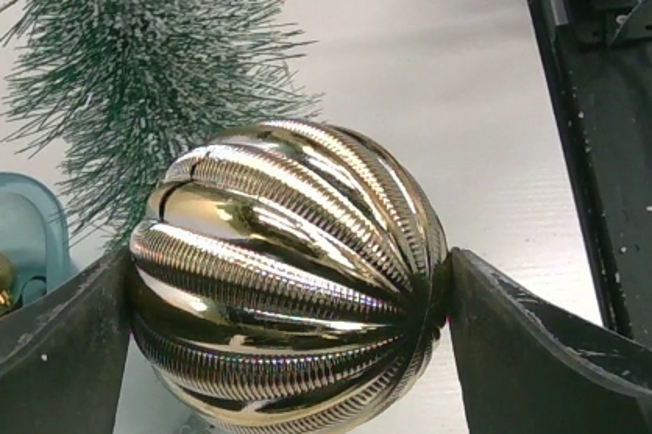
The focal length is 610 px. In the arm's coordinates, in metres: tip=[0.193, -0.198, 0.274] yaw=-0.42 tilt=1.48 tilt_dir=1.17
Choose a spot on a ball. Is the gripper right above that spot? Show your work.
Ball: at (290, 252)
Where the gripper would land: (294, 265)
Gap right in the picture ≈ 0.006 m
Gap up in the picture ≈ -0.011 m (measured parallel to the ground, though from here the point appears above the landing spot)
Picture right, in the arm's axes = (cos(yaw), sin(yaw)) = (cos(-0.42), sin(-0.42)) = (0.913, -0.408)
Picture up, in the arm's axes = (-sin(yaw), cos(yaw)) = (0.408, 0.913)
Move = gap right × picture right + gap up × picture up = 0.006 × (0.913, -0.408) + (-0.011) × (0.408, 0.913) = (0.001, -0.012) m
Goal = tip + move = (0.193, -0.198) + (0.001, -0.012) = (0.194, -0.210) m
Length of the move = √(0.001² + (-0.012)²) = 0.012 m
Lined up (within 0.02 m)? 0.012 < 0.02, so yes
